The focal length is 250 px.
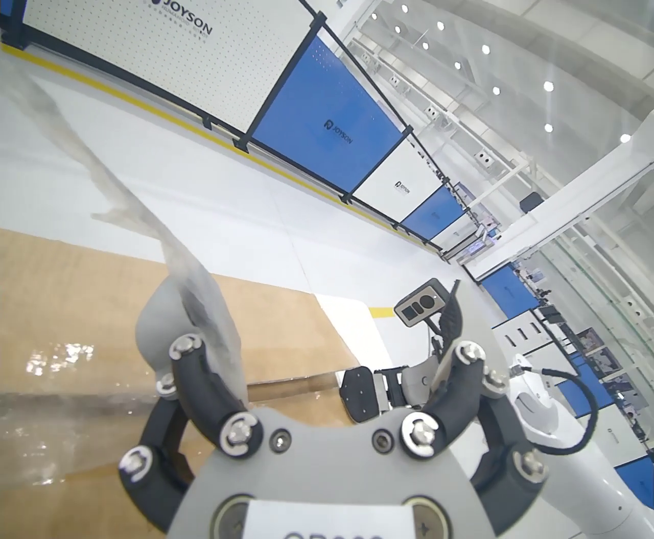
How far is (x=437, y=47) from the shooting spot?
5365 mm

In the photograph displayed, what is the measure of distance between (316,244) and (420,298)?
182.4cm

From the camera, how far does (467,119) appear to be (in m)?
5.63

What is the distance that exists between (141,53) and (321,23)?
4.112 feet

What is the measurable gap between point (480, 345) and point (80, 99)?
211.5cm

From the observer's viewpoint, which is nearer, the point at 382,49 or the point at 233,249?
the point at 233,249

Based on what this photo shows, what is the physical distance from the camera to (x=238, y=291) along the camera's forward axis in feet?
0.83

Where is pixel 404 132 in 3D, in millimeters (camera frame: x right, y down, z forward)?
(855, -1616, 2827)

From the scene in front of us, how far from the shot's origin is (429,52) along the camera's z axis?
18.027 ft

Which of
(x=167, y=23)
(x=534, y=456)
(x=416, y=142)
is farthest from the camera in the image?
(x=416, y=142)

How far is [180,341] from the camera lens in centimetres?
7.3

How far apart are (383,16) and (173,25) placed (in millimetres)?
6084

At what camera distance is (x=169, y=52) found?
4.918 ft

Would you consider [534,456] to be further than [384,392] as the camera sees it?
No

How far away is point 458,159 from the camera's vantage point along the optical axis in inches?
227.56

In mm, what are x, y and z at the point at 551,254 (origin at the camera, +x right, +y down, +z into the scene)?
(5154, -360, 5499)

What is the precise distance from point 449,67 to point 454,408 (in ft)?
25.49

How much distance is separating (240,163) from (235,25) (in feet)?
2.95

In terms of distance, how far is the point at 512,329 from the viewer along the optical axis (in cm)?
247.9

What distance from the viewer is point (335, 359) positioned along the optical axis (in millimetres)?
272

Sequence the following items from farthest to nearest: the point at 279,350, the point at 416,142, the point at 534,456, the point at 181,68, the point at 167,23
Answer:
the point at 416,142, the point at 181,68, the point at 167,23, the point at 279,350, the point at 534,456

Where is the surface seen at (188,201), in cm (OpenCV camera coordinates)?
(-82.3, -39.2, 137.5)

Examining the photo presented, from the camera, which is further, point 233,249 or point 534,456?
point 233,249
